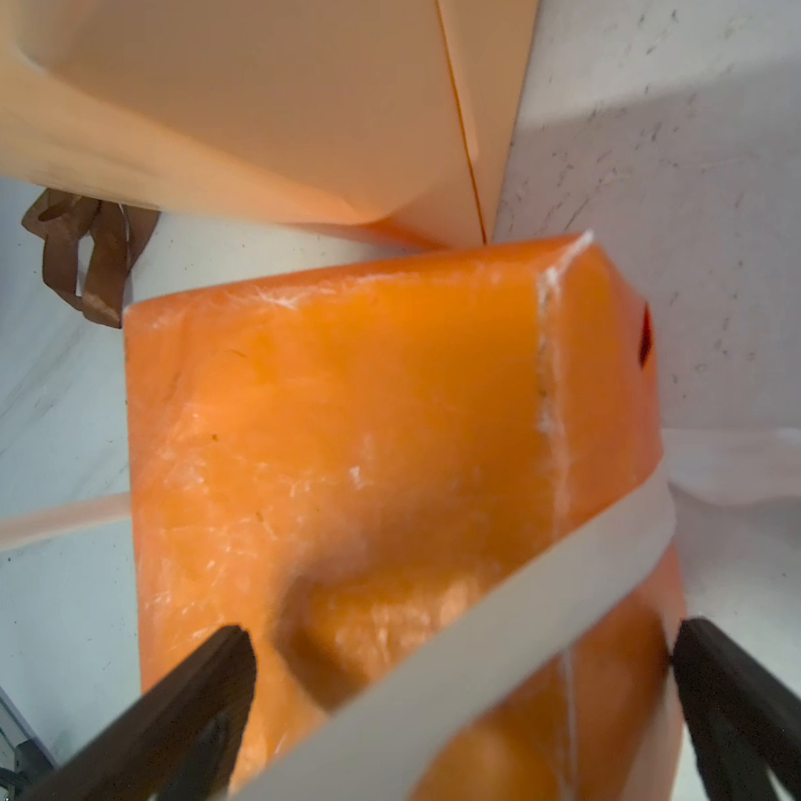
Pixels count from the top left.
remaining end effector advance to the orange box at (345,430)	0.7 inches
remaining end effector advance to the pale peach gift box at (241,104)	0.9 inches
tool-frame planar gripper move to the pale peach gift box at (241,104)	Left 1.4 inches; up 3.7 inches
left or right from the fingertips to the orange box at (345,430)	Left
